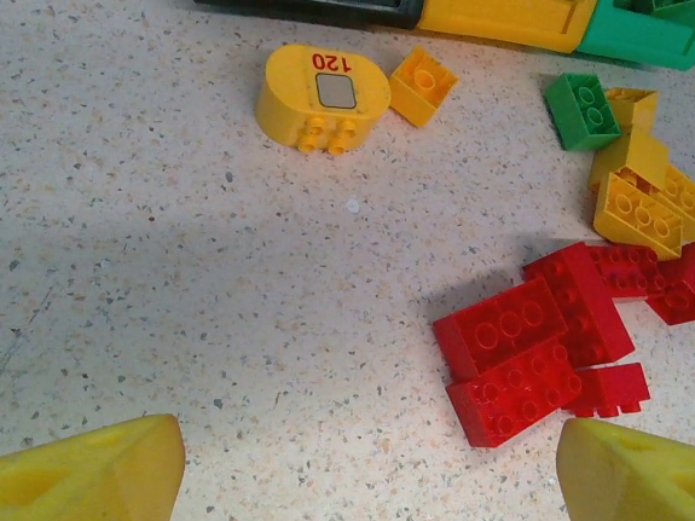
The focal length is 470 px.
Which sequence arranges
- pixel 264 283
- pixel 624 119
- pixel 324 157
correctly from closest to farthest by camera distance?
1. pixel 264 283
2. pixel 324 157
3. pixel 624 119

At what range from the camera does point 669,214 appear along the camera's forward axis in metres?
0.297

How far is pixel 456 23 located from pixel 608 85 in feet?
0.541

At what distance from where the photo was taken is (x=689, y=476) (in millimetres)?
66

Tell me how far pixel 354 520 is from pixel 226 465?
0.196 ft

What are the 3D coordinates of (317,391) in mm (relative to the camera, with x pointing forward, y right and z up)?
(211, -13, -59)

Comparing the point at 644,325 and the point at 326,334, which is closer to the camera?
the point at 326,334

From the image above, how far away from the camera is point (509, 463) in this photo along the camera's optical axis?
0.753 ft

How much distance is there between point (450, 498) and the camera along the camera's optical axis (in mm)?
214

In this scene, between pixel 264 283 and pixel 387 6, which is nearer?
pixel 264 283

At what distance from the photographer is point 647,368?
28.0 cm

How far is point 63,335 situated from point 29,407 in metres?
0.028

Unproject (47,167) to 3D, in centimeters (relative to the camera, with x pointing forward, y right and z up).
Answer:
(20.4, -12.8, 4.0)

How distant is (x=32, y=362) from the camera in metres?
0.179

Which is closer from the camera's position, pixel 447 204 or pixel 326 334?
pixel 326 334

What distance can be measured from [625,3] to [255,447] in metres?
0.403

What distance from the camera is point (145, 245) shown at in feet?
0.678

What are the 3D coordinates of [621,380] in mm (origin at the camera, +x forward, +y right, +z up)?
(231, 139, -61)

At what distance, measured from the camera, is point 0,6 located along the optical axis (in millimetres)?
220

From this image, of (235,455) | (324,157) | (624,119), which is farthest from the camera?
(624,119)

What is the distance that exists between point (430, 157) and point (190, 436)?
7.59 inches

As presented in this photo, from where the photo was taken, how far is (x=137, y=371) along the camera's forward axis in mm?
190

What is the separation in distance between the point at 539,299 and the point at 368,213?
10.1cm
